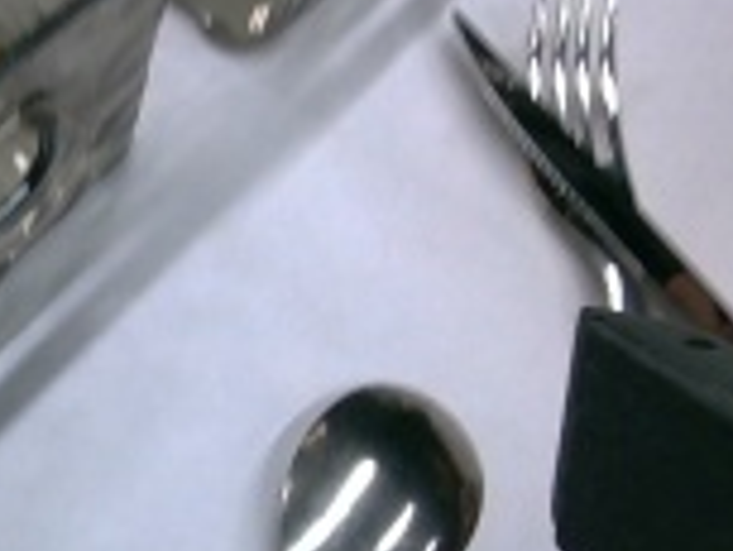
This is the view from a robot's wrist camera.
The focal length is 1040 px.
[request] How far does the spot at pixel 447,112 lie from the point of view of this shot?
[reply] 25.3 cm
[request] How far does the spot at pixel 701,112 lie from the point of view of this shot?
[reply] 27.4 cm
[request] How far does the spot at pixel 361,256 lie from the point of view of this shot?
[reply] 23.1 cm
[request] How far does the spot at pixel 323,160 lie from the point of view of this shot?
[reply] 23.8 cm
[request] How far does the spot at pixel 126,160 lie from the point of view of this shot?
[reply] 22.3 cm
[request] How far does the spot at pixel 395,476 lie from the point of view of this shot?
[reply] 21.2 cm
